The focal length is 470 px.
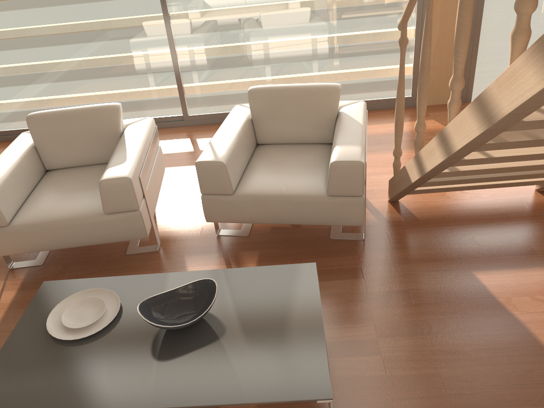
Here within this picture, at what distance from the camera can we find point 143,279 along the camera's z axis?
212cm

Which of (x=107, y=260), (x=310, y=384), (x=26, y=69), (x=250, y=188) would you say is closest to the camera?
(x=310, y=384)

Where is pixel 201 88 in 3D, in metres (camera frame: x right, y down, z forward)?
(-0.65, -1.06, 4.34)

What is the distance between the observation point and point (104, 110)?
2.90 m

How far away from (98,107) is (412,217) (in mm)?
2042

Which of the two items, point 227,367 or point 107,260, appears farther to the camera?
point 107,260

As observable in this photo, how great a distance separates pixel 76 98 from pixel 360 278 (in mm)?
3323

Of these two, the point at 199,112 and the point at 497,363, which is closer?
the point at 497,363

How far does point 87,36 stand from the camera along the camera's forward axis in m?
4.13

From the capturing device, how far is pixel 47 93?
14.4 ft

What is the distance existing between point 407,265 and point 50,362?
1.73 m

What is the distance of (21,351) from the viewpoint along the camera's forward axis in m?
1.81

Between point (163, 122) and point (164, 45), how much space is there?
72 cm

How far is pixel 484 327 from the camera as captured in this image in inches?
82.3

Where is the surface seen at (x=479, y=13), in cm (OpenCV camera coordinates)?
(176, -161, 399)

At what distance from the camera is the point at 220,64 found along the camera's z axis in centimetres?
422

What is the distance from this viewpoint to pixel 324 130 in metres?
2.91

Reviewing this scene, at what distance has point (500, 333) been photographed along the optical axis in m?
2.05

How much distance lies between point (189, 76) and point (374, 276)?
2.71m

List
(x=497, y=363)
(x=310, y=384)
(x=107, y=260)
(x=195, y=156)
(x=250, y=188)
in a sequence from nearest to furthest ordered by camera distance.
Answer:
(x=310, y=384)
(x=497, y=363)
(x=250, y=188)
(x=107, y=260)
(x=195, y=156)

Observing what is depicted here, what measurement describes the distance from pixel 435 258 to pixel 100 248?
6.45 feet

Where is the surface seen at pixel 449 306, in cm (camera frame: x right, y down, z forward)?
(84, 48, 222)

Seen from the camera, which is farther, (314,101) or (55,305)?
(314,101)
